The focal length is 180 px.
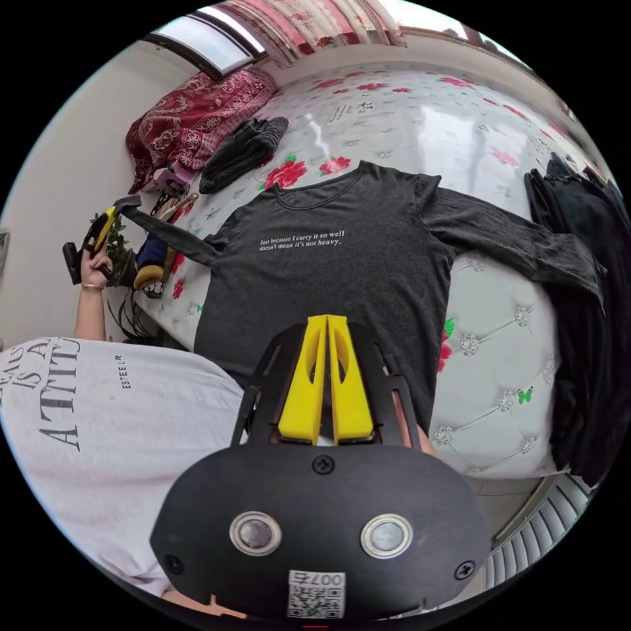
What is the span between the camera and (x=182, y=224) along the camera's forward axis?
77.0 centimetres

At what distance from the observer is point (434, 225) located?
0.295 meters

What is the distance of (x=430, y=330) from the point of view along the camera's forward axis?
0.285 metres

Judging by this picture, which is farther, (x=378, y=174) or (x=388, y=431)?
(x=378, y=174)

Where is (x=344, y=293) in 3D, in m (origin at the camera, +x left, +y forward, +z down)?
(-0.057, 0.362, -0.058)

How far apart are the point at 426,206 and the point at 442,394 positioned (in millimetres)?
376

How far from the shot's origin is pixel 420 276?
30.4 cm

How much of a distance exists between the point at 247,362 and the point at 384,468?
0.433 metres

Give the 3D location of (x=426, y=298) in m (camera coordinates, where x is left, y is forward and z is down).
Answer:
(-0.200, 0.297, -0.043)

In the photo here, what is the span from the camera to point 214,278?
0.531 m

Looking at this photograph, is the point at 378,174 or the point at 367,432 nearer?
the point at 367,432

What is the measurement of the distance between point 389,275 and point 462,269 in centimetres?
14.9

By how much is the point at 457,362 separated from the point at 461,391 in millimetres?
53

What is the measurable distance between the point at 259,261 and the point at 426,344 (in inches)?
17.26

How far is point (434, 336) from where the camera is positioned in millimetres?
280

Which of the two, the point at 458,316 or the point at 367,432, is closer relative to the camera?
the point at 367,432

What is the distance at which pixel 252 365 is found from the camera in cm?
42.1

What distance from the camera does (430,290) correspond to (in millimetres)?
294

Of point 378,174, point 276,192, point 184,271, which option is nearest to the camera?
point 378,174

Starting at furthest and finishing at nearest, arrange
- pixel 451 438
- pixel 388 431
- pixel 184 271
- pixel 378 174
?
pixel 184 271, pixel 378 174, pixel 451 438, pixel 388 431

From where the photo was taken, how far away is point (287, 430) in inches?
2.32

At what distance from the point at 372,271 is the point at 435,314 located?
0.473ft

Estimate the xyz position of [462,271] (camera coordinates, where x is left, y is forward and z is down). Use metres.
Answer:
(-0.278, 0.278, -0.096)
